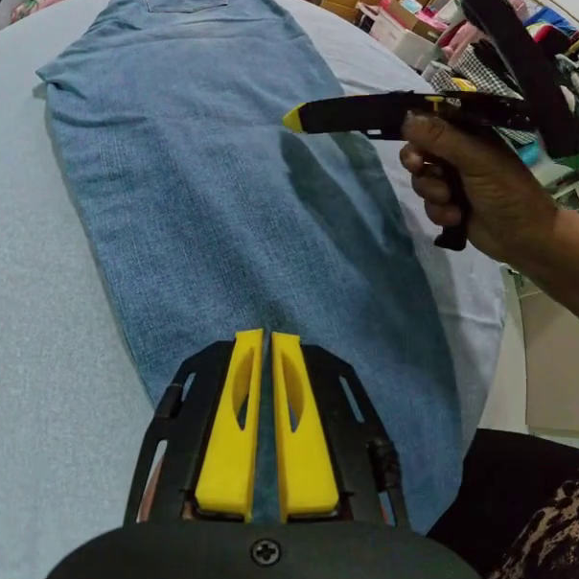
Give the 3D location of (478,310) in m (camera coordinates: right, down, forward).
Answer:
(0.188, 0.012, 0.234)

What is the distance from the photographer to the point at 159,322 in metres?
0.138

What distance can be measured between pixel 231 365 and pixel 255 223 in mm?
105

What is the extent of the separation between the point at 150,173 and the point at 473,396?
0.317 metres

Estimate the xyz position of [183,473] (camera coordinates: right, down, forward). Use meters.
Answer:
(-0.027, 0.047, 0.056)

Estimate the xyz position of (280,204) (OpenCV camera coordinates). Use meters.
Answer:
(-0.006, -0.059, 0.185)

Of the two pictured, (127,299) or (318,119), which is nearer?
(127,299)

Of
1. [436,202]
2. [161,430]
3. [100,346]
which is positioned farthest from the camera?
[436,202]

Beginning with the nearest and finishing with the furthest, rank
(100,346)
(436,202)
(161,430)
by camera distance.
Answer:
(161,430)
(100,346)
(436,202)

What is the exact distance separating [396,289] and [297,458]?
0.522 feet

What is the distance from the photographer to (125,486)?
10.8 cm

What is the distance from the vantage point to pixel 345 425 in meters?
0.075

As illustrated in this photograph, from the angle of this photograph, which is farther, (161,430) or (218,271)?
(218,271)

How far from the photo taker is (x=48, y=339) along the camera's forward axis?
12.0 cm

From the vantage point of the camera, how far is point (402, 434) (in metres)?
0.162

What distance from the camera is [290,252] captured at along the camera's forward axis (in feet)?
0.576

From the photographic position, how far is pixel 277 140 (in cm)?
20.4

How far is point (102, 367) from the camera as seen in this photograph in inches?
4.97

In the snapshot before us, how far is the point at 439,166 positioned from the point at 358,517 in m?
0.189

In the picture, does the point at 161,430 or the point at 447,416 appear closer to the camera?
the point at 161,430

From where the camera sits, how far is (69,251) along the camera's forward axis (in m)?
0.139

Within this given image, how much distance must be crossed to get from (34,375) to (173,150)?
0.575 feet

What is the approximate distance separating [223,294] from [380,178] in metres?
0.174
